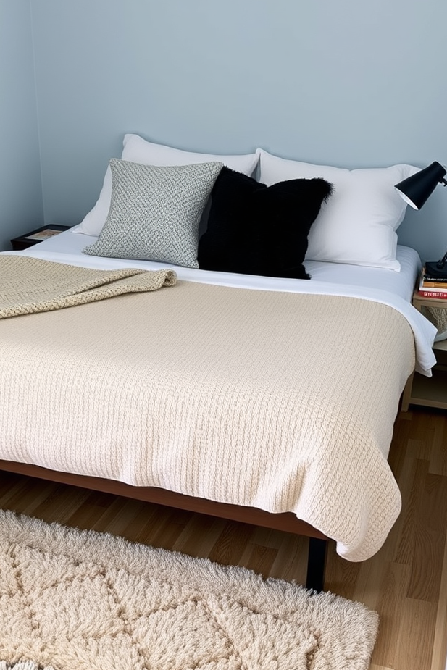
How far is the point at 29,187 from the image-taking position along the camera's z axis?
12.6 ft

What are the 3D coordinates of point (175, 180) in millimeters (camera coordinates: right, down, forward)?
(-192, -618, 3156)

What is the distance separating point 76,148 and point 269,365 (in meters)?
2.17

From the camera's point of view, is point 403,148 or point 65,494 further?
point 403,148

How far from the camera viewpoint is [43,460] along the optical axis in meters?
2.12

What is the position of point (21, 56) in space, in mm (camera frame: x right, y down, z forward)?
(-939, -1295, 3632)

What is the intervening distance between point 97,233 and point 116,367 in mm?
1476

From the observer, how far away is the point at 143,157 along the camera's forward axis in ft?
11.4

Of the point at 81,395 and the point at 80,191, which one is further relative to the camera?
the point at 80,191

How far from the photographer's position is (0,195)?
362 cm

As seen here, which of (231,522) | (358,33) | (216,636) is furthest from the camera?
(358,33)

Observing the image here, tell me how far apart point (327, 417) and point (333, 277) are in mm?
1190

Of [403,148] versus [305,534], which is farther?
[403,148]

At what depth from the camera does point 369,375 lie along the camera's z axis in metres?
2.09

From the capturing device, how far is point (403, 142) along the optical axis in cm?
332

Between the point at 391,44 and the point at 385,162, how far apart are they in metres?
0.47

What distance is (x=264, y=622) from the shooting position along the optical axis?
6.35ft

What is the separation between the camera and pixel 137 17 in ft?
11.5

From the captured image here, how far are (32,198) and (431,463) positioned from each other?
2.28 metres

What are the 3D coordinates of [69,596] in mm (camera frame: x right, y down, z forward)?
(-395, 670, 2015)

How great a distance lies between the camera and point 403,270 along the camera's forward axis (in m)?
3.09

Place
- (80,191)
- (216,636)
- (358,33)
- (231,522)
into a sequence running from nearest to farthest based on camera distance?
(216,636)
(231,522)
(358,33)
(80,191)

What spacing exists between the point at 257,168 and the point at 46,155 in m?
1.12
